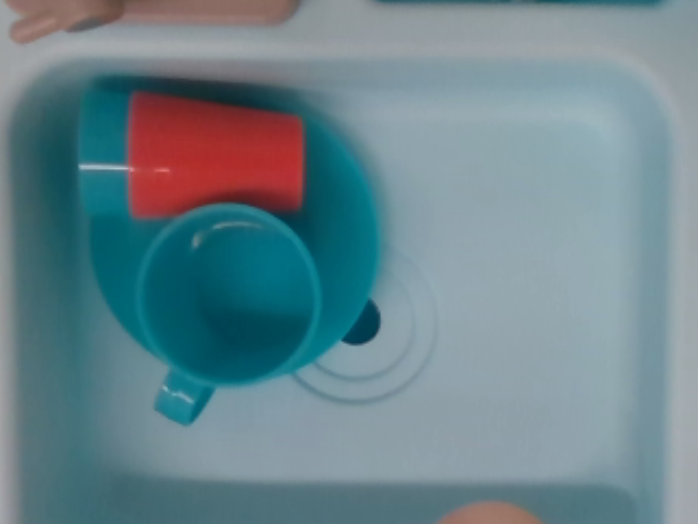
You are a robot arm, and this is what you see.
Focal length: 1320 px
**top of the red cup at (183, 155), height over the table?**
3.2 in

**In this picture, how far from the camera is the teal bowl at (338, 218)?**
17.8 in

